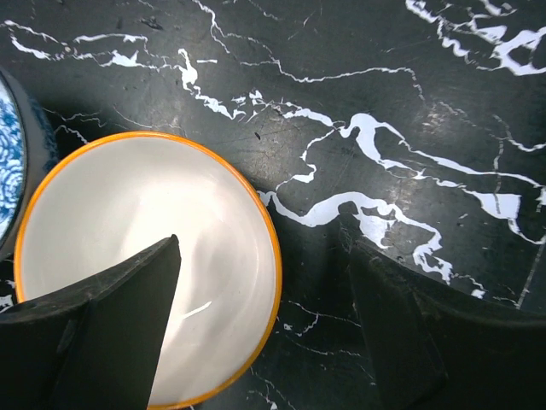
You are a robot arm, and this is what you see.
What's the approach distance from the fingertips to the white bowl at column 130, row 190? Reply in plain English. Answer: The fingertips would draw even with the white bowl at column 130, row 190 after a forward move of 0.021 meters.
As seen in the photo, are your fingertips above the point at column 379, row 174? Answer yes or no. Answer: No.
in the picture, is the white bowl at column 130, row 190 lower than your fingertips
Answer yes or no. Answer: No.
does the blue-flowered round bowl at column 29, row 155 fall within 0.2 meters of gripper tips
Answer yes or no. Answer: Yes
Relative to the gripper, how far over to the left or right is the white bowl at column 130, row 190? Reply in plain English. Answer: Compared with the fingertips, the white bowl at column 130, row 190 sits off to the side by 0.060 meters to the left.
